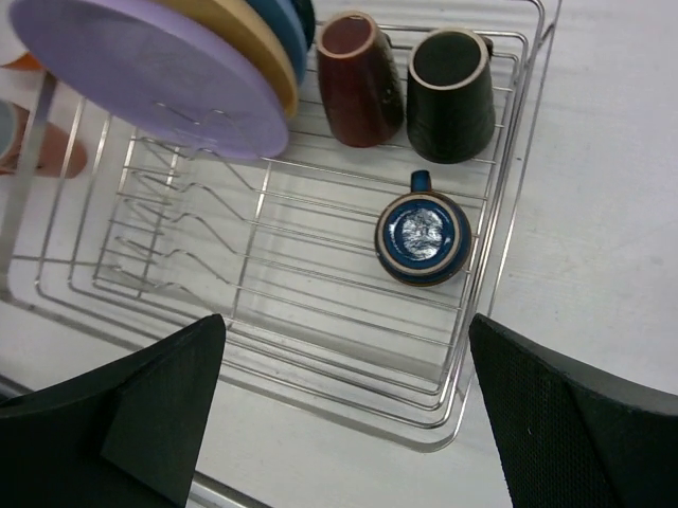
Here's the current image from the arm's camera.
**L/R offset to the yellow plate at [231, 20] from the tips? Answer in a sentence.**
Seen from the wrist camera, the yellow plate at [231, 20] is offset from the fingertips by 68 millimetres to the left.

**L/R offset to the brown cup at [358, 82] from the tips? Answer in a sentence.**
Seen from the wrist camera, the brown cup at [358, 82] is offset from the fingertips by 9 millimetres to the right.

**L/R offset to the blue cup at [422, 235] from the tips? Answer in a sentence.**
Seen from the wrist camera, the blue cup at [422, 235] is offset from the fingertips by 47 millimetres to the right.

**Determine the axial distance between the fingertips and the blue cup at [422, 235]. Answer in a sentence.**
Measured along the approach axis, the fingertips are short of the blue cup at [422, 235] by 95 millimetres.

